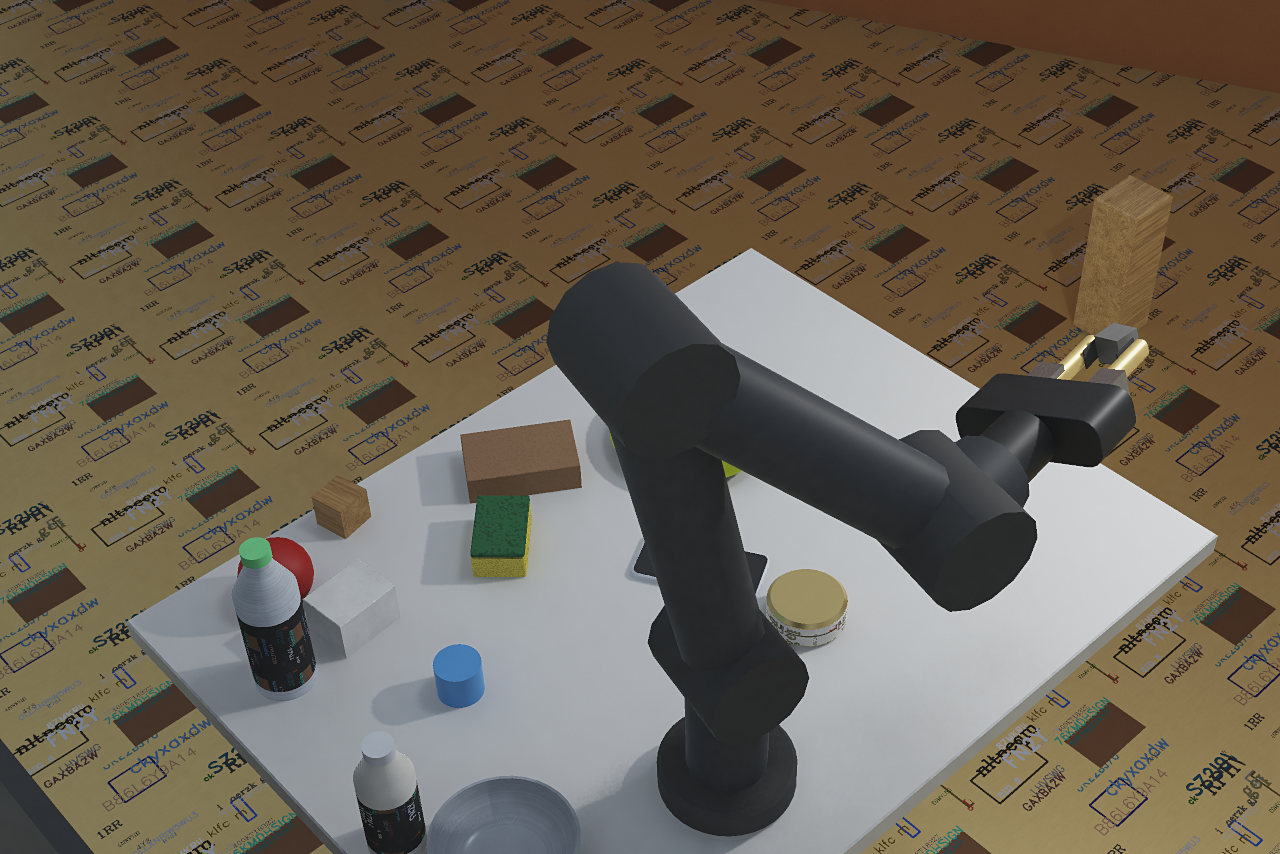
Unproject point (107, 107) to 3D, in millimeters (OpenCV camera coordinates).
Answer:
(-1215, -729, 4177)

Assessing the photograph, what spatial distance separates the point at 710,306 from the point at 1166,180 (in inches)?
73.50

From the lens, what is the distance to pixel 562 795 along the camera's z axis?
1739 mm

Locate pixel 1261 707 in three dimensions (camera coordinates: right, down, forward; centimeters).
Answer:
(96.1, 43.4, 283.0)

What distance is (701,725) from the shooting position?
168.4cm

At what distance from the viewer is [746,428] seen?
1.375 meters

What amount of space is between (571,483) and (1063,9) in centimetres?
252.0

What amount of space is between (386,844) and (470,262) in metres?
2.136

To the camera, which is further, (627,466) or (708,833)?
(708,833)

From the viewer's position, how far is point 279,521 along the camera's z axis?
3188mm

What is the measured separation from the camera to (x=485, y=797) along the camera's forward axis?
1758mm

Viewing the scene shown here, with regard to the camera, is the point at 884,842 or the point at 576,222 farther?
the point at 576,222

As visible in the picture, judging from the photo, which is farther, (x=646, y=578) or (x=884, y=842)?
(x=884, y=842)

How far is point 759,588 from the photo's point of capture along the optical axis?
196.6cm

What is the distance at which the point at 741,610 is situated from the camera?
5.138ft

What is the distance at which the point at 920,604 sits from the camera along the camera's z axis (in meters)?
1.951

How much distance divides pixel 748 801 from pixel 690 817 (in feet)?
0.188
